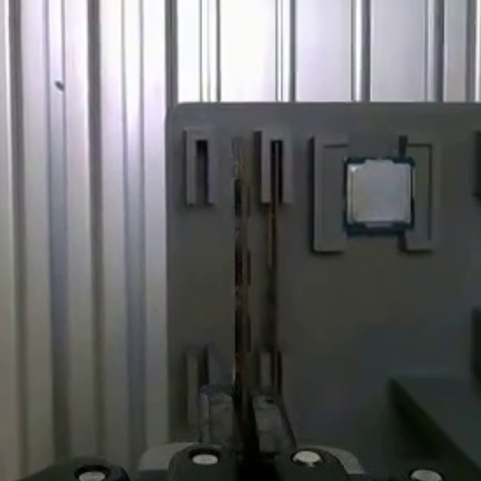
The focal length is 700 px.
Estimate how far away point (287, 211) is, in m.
0.352
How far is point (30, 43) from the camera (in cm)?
35.2
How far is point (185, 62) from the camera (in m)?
0.356
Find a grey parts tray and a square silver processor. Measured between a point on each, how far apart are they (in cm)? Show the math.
Grey parts tray: pixel (378, 299), depth ≈ 35.8 cm
Square silver processor: pixel (378, 183), depth ≈ 34.3 cm
Difference across the image ≈ 6.0 cm
Depth difference = 35.8 − 34.3 = 1.5 cm
Distance = √(difference across the image² + depth difference²) = √(6.0² + 1.5²) = 6.2 cm
